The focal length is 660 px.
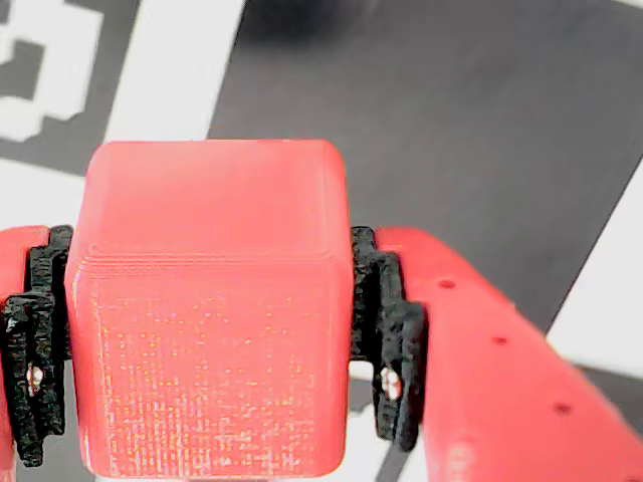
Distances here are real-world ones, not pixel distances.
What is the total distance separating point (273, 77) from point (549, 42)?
0.146 feet

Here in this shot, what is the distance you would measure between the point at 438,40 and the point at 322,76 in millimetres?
19

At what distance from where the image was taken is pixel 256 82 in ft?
0.345

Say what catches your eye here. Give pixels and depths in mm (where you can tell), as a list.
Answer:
- small matte red plastic cube (205, 312)
- checkered marker-printed table (452, 121): 108 mm

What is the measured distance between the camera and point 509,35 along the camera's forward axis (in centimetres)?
10.3

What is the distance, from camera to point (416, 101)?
4.20 inches

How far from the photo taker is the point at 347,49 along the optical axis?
0.338 feet

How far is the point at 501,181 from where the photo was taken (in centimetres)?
11.3

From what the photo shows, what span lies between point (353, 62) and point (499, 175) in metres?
0.032

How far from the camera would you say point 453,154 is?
0.111 meters

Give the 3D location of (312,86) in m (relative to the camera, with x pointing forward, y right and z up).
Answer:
(0.106, -0.005, 0.024)

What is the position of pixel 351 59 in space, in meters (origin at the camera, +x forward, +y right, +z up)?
(0.104, 0.001, 0.028)

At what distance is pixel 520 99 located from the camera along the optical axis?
0.107m

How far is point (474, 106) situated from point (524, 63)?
1.1cm

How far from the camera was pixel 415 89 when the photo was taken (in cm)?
10.6
